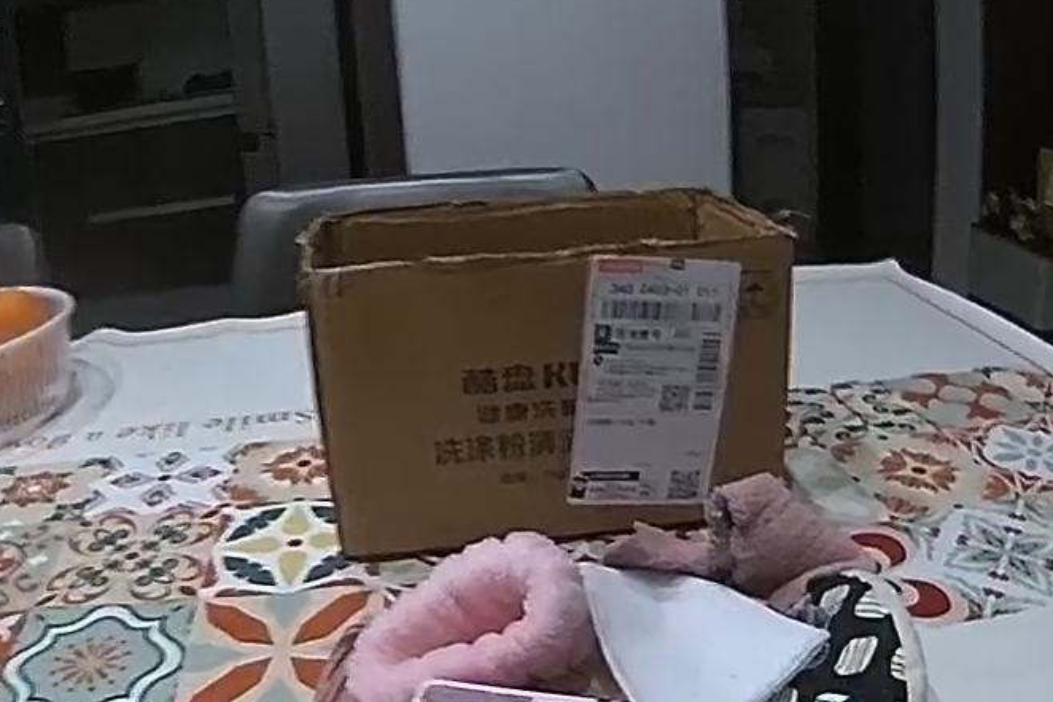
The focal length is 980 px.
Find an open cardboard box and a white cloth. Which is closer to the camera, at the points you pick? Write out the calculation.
Open cardboard box: at (544, 368), depth ≈ 44.5 cm
White cloth: at (687, 655), depth ≈ 33.3 cm
Depths: 33.3 < 44.5
Closer to the camera: white cloth
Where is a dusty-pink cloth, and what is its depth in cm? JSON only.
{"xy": [748, 538], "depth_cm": 36.1}
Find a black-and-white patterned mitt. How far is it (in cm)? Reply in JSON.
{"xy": [859, 639], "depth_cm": 31.2}
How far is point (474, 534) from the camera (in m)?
0.479
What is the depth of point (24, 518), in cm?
56.3
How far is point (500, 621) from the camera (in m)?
0.326
